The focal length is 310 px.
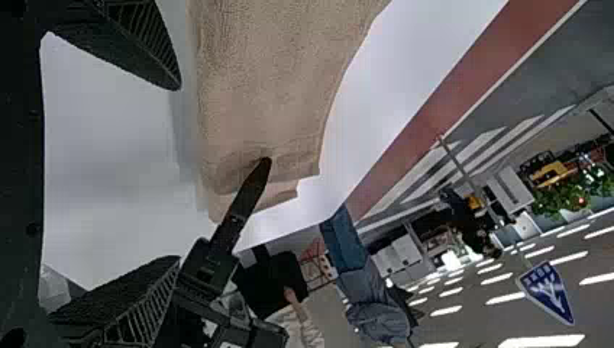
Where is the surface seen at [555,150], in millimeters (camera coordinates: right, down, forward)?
(6899, -631, 8633)

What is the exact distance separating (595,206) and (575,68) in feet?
30.933

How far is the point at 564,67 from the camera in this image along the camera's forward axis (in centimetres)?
333.6

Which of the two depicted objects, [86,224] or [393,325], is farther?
[393,325]

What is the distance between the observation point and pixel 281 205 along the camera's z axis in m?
0.670

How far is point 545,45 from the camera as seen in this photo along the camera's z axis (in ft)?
8.594

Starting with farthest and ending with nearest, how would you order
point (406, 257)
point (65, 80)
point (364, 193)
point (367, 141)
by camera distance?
point (406, 257), point (364, 193), point (367, 141), point (65, 80)

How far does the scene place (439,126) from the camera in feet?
10.657

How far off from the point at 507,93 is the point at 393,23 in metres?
3.615

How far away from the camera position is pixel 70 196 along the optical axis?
360 millimetres

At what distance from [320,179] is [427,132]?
9.512ft

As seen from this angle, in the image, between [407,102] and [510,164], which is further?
[510,164]

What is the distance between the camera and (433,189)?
6276 millimetres

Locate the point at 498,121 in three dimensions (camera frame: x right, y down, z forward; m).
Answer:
(2.480, -0.669, 4.030)

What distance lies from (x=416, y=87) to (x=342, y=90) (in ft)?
0.469

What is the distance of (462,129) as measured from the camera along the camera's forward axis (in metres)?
3.676

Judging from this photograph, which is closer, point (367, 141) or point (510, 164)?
point (367, 141)

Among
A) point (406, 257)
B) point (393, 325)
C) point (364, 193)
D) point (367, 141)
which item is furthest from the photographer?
point (406, 257)

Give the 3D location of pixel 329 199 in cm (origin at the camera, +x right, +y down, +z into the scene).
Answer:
(5.5, 6.6, 77.8)

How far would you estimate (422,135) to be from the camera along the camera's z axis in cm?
324.7

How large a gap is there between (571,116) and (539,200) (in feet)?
13.233

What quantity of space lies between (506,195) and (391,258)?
3.581 meters

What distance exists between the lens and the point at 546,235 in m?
10.726
